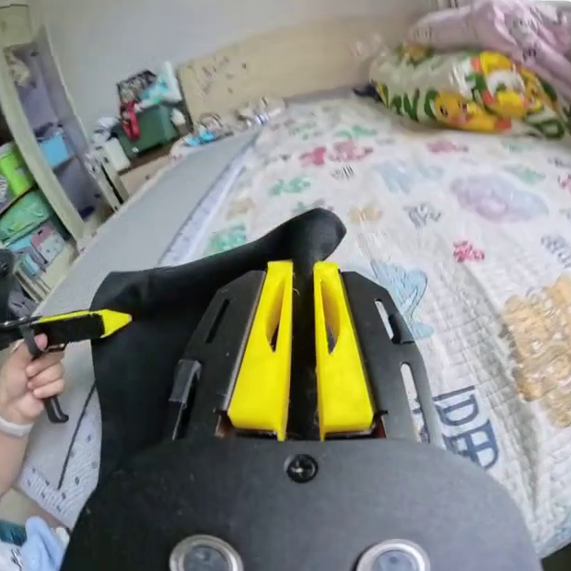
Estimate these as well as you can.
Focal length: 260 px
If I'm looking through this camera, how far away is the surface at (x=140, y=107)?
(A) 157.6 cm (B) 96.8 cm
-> (A) 157.6 cm
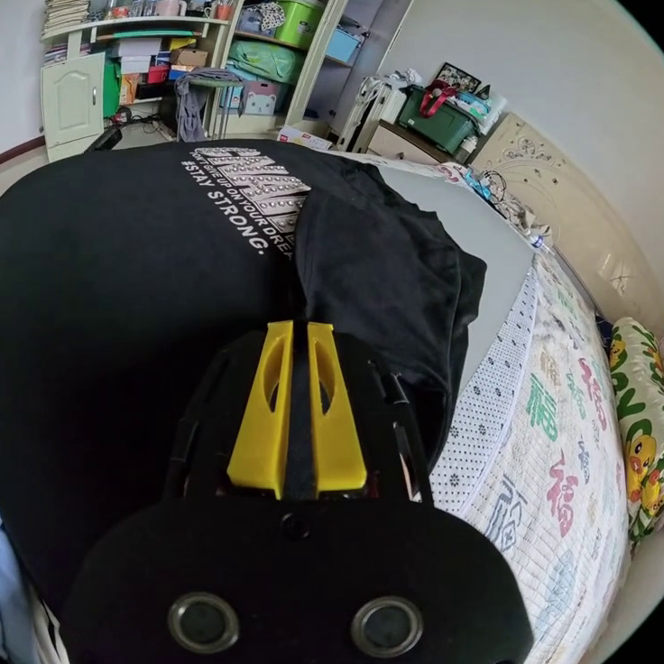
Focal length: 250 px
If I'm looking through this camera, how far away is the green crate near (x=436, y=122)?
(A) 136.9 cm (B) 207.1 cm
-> (A) 136.9 cm
